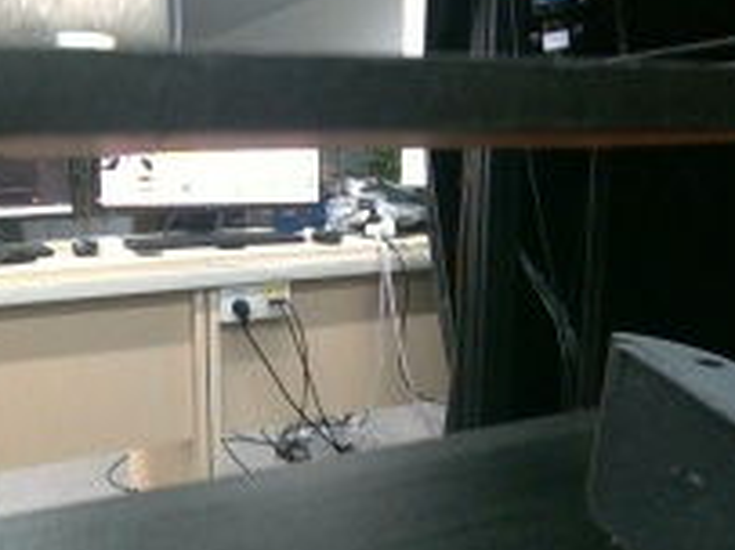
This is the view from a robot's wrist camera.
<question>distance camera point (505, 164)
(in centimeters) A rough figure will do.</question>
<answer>I'd say 142 centimeters.</answer>
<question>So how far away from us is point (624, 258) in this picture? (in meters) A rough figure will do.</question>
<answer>It's roughly 1.35 meters from the lens.</answer>
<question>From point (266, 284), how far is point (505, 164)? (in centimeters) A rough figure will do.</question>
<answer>It's about 49 centimeters.</answer>
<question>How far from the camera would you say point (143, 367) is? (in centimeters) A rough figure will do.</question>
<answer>Its depth is about 143 centimeters.</answer>
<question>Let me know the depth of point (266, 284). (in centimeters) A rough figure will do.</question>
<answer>It's about 153 centimeters away.</answer>
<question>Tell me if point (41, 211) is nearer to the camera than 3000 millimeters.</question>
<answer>yes</answer>
